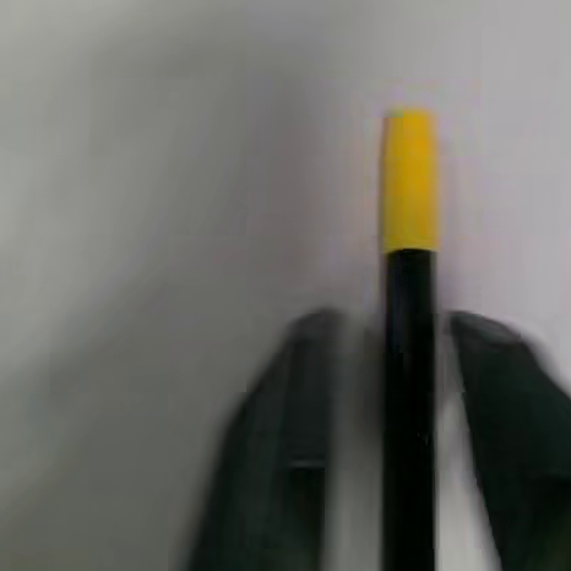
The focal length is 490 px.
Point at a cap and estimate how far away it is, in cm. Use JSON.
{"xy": [409, 181], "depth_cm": 10.5}
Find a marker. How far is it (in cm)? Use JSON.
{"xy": [409, 403], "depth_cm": 9.0}
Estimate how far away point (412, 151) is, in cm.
10.9
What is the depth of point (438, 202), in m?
0.115
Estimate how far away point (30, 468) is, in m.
0.088
